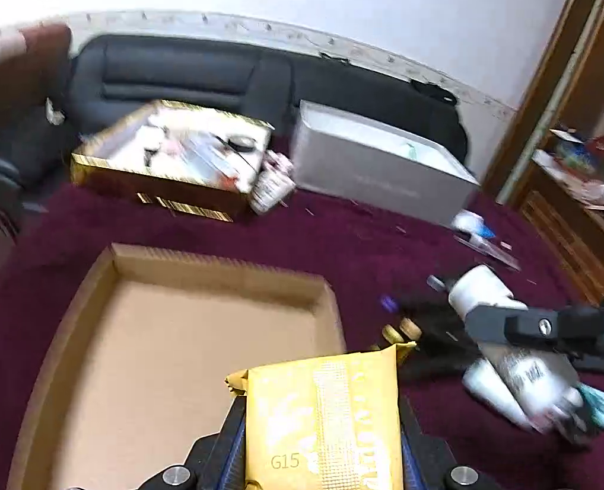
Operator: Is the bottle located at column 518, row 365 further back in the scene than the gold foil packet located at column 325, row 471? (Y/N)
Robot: Y
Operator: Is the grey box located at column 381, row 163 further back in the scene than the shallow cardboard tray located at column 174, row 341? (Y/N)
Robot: Y
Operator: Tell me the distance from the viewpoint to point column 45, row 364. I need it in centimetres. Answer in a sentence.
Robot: The z-distance from the camera to point column 45, row 364 is 22.2 centimetres.
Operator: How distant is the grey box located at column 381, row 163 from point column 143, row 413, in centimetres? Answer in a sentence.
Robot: Going straight from point column 143, row 413 to the grey box located at column 381, row 163 covers 45.6 centimetres.
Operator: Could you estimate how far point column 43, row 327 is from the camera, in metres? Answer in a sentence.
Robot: The z-distance from the camera to point column 43, row 327 is 0.246 metres.
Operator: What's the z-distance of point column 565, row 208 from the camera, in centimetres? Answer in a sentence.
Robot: From where the picture was taken, point column 565, row 208 is about 114.2 centimetres away.
